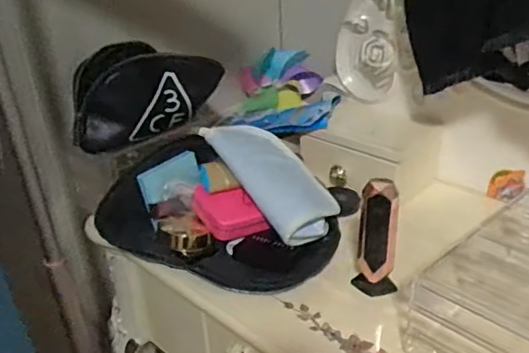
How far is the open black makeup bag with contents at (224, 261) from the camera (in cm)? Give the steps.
Opposite edges: (115, 180), (332, 259)
Physical span: about 31.0 cm
Span in pixels = sqrt((332 - 115)^2 + (259 - 180)^2) = 231 px
Focal length: about 540 px
Distance from the camera = focal length * physical span / span in pixels = 540 * 31.0 / 231 = 72.5 cm
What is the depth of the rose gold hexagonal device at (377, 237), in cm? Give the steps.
Opposite edges: (375, 178), (373, 296)
Physical span: about 13.7 cm
Span in pixels = sqrt((375 - 373)^2 + (296 - 178)^2) = 118 px
Distance from the camera = focal length * physical span / span in pixels = 540 * 13.7 / 118 = 62.7 cm
